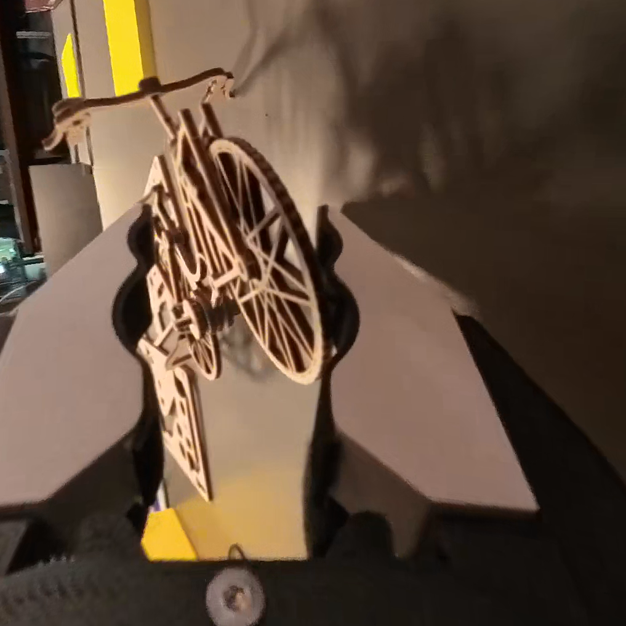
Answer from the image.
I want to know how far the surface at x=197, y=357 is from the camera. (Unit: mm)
243

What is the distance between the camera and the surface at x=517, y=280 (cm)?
10.8

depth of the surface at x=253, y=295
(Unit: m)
0.132

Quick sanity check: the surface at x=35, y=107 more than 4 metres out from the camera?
No.

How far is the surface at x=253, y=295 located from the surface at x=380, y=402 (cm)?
6.0

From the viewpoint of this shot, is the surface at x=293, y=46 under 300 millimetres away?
Yes.

